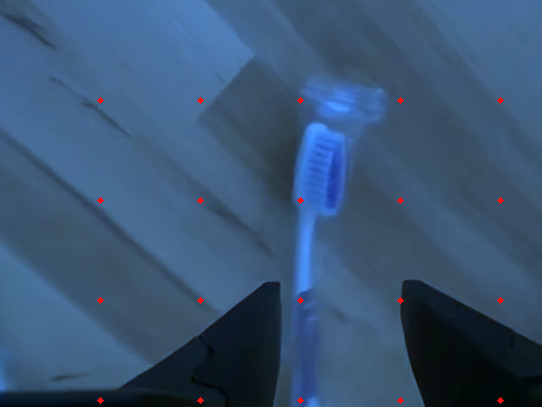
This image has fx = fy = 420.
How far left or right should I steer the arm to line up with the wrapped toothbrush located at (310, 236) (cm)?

1.0 cm left, approximately.

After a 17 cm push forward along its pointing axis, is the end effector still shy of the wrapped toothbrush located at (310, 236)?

Nope

